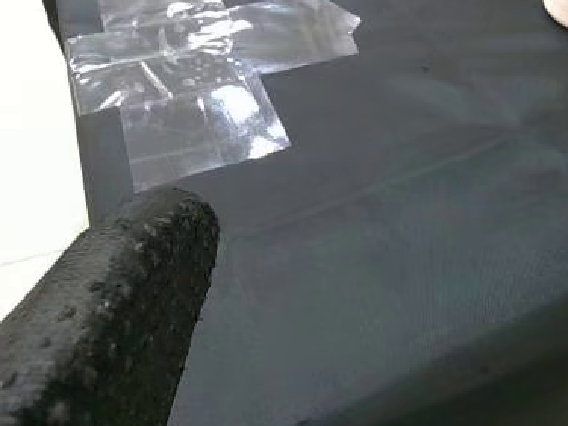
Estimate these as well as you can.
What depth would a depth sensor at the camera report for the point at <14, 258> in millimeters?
1101
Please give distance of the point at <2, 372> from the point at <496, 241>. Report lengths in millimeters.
152
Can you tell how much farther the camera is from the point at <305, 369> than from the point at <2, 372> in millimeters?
101
